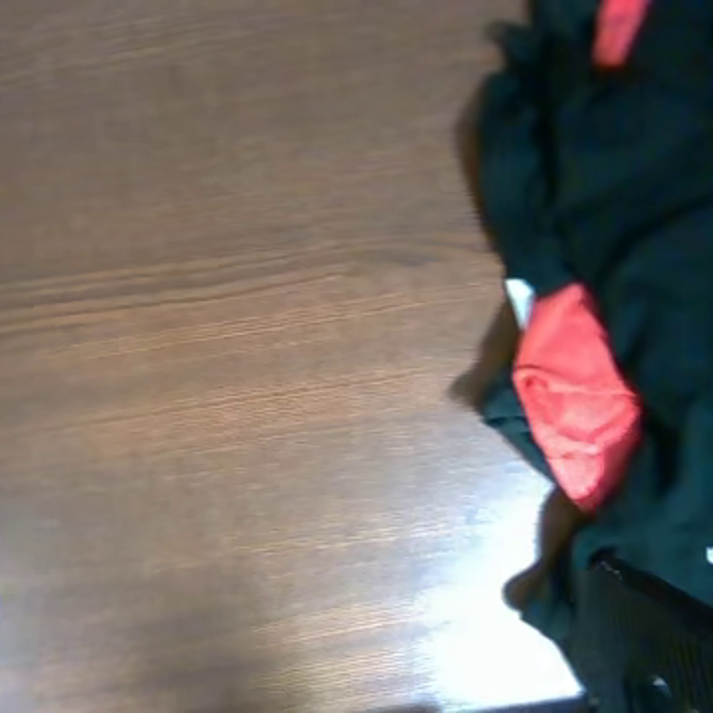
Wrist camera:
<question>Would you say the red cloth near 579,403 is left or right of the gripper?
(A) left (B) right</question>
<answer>B</answer>
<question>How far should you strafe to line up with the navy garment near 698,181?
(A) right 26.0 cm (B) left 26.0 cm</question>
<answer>A</answer>
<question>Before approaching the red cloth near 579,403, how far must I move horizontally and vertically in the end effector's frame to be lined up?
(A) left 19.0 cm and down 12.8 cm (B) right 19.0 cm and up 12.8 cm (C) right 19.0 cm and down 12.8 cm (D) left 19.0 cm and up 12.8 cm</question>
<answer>C</answer>
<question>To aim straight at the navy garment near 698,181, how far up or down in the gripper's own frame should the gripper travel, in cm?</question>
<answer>Up 0.4 cm</answer>
